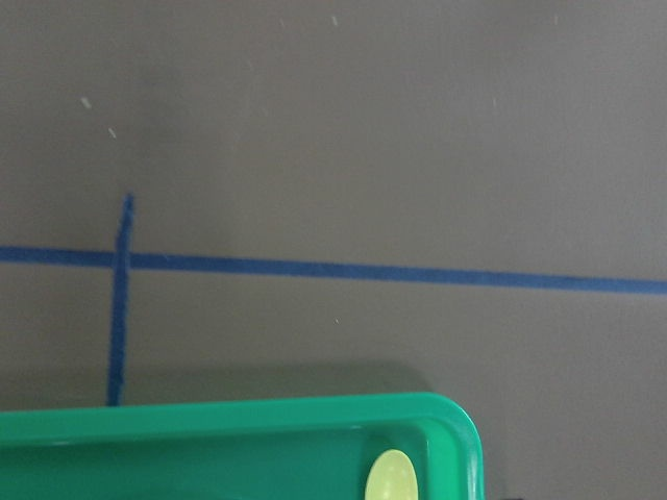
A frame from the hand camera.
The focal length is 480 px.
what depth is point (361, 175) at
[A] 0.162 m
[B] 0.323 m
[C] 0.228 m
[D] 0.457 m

B

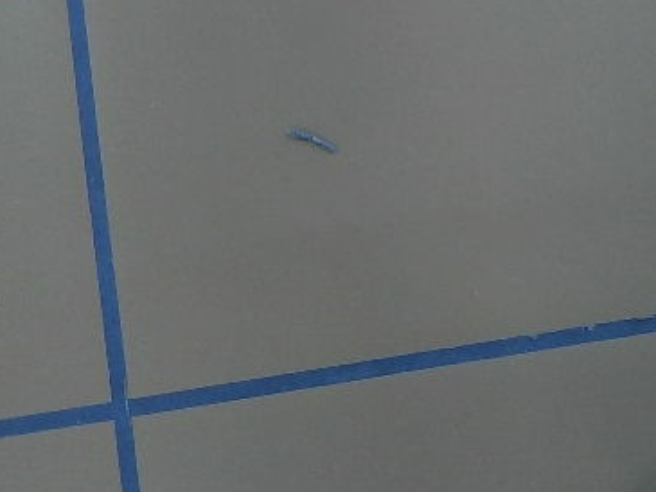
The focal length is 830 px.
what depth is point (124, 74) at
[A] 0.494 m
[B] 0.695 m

A

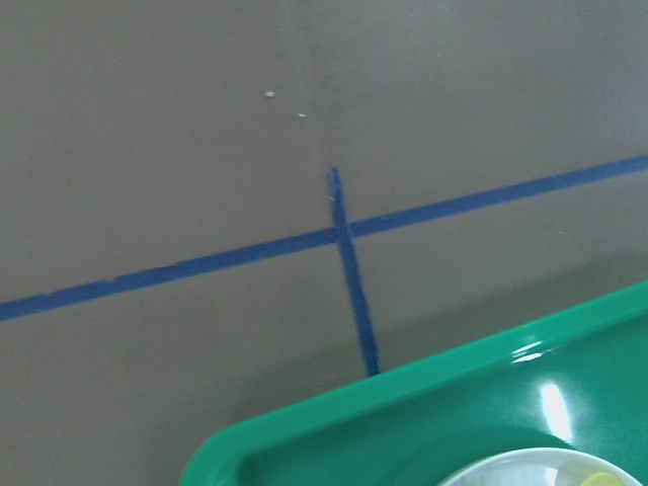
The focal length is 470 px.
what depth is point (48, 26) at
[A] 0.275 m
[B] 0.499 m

A

